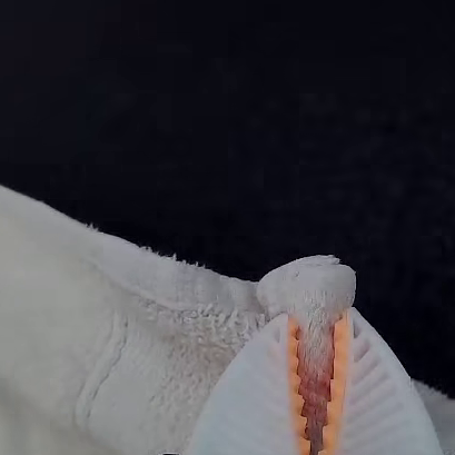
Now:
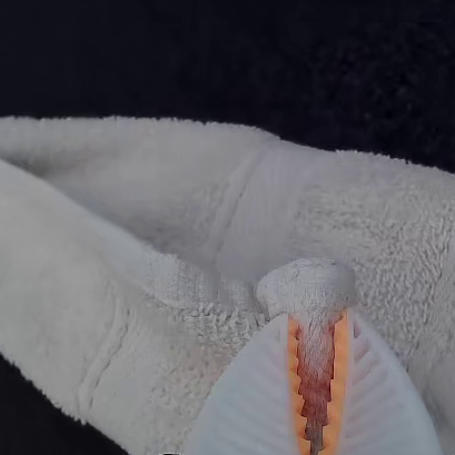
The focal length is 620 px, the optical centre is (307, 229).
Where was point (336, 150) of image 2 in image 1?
hidden
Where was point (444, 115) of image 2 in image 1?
hidden
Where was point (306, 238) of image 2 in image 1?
out of view
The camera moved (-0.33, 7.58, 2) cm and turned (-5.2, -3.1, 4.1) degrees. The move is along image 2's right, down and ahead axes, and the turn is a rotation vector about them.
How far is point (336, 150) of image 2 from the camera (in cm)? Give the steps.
In image 1: hidden, so can't triangulate
Estimated depth ≈ 18.9 cm
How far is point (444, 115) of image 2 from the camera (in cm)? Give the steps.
In image 1: hidden, so can't triangulate
Estimated depth ≈ 18.5 cm
